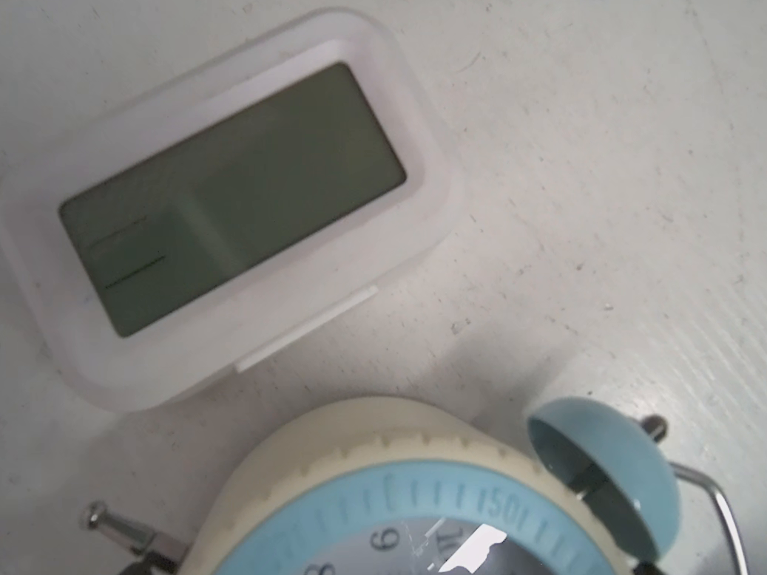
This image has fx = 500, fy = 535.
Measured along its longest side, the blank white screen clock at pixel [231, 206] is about 10.5 cm.
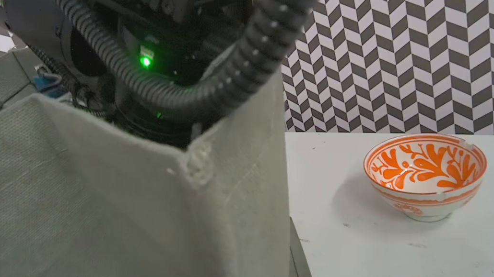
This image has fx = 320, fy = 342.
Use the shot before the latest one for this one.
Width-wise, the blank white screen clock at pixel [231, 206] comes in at 6.6 cm.
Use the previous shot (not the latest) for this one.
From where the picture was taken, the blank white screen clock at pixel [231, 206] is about 11.7 cm away.
